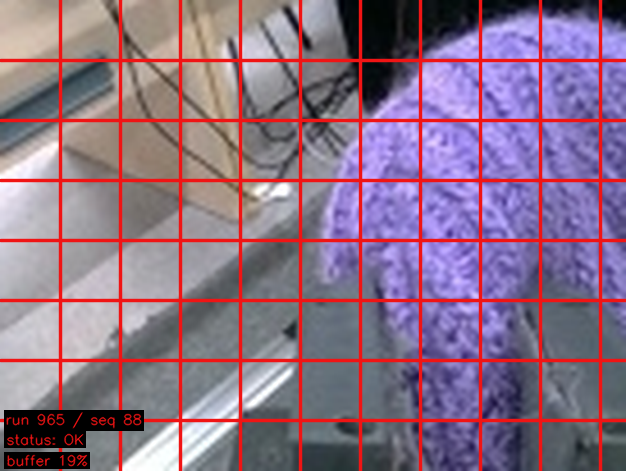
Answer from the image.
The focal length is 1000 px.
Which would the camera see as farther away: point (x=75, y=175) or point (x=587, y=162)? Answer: Point (x=75, y=175).
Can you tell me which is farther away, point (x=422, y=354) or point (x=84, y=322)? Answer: Point (x=84, y=322).
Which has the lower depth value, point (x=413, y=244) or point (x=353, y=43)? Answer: Point (x=413, y=244).
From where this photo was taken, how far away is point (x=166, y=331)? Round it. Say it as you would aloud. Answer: One hundred fifty-six centimetres.
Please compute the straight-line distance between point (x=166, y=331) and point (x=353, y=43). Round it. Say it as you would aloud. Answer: Fifty-three centimetres.
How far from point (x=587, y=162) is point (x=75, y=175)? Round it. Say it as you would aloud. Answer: One hundred ninety-three centimetres.
